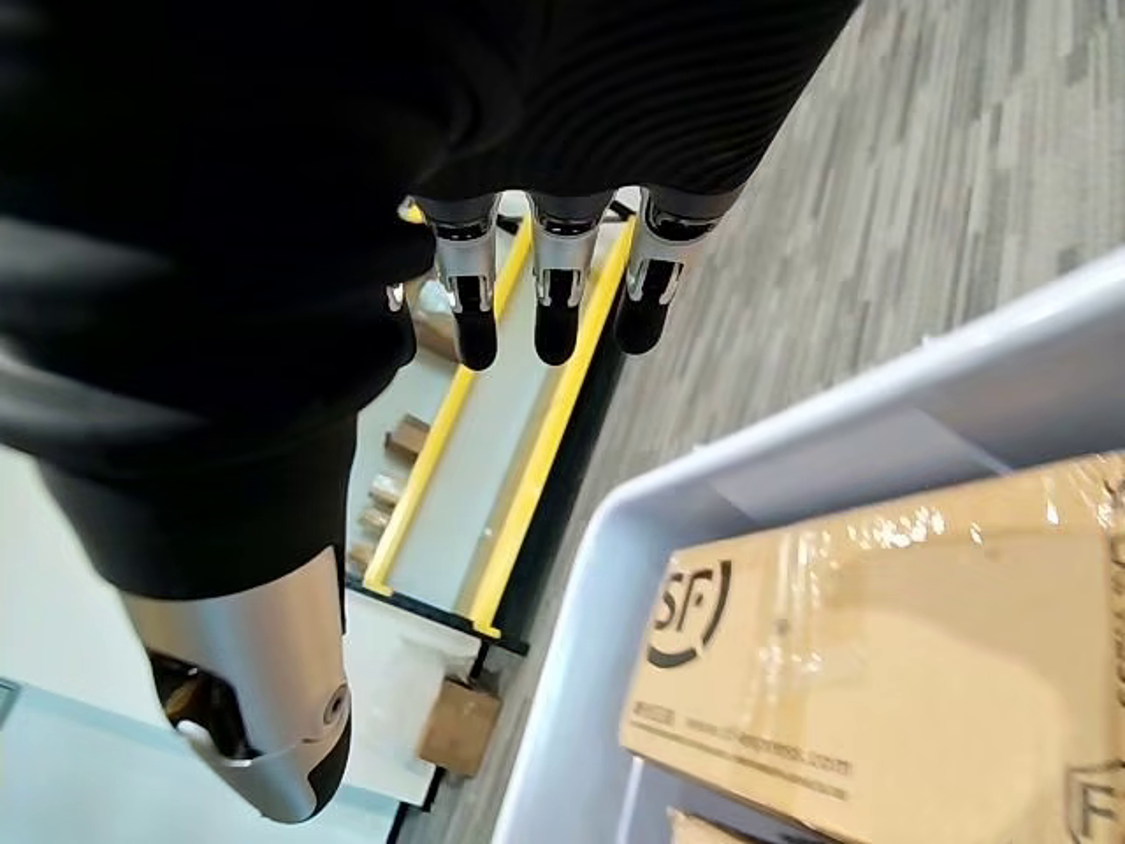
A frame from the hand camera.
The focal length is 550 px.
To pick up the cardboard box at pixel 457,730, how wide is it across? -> roughly 0.169 m
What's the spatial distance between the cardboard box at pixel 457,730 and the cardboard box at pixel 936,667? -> roughly 1.554 m
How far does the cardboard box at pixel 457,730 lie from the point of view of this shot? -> roughly 1.513 m
